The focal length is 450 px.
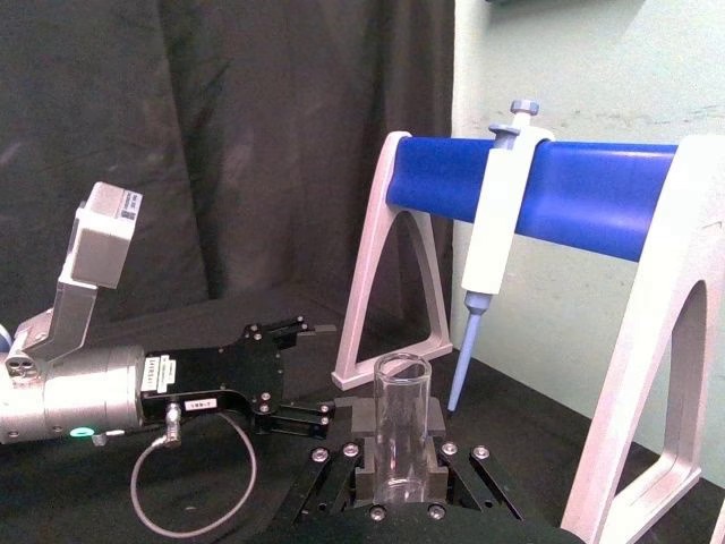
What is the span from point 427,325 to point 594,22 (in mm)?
591

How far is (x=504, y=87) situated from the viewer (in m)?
0.773

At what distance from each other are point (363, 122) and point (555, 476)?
2.042 ft

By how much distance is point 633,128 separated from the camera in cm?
62.6

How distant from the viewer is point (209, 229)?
2.358 feet

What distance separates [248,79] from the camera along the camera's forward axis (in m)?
0.679

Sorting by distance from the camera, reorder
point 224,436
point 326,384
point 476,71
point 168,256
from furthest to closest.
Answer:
point 476,71
point 168,256
point 326,384
point 224,436

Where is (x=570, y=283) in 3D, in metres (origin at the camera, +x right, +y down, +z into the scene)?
(0.357, 0.019, 0.761)

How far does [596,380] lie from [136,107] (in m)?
0.839

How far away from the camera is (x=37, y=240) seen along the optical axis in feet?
1.947

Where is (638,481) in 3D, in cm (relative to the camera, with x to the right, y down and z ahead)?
(22.3, 16.8, 35.6)

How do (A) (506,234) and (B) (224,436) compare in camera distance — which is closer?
(A) (506,234)

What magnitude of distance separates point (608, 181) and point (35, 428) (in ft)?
1.264

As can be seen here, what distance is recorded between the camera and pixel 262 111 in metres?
0.702

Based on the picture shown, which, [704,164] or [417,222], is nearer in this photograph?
[704,164]

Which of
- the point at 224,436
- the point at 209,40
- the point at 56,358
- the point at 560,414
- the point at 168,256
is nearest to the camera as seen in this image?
the point at 56,358

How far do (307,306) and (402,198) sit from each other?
0.330 meters

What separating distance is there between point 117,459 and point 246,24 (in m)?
0.596

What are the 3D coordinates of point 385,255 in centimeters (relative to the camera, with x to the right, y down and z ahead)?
(4.9, -3.5, 91.4)

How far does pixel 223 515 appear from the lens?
0.345m

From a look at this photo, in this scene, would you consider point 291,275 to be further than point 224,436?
Yes

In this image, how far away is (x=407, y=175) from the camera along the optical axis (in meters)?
0.439

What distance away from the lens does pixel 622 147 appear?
275 mm
